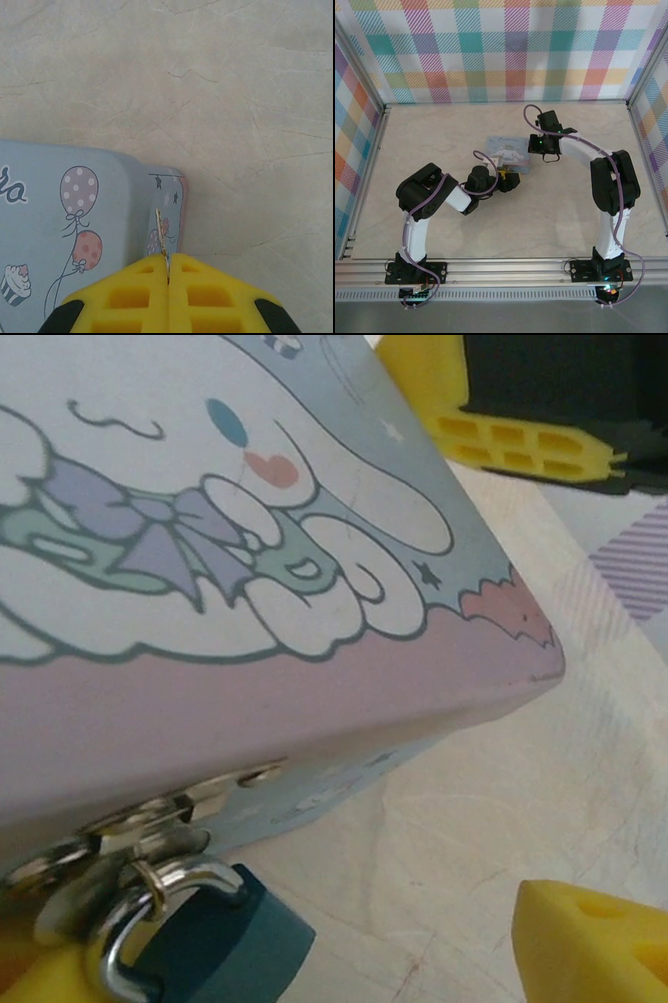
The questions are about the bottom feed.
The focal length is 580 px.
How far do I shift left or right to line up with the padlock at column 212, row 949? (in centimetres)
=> Something like 1.6 cm left.
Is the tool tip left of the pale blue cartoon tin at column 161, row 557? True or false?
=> False
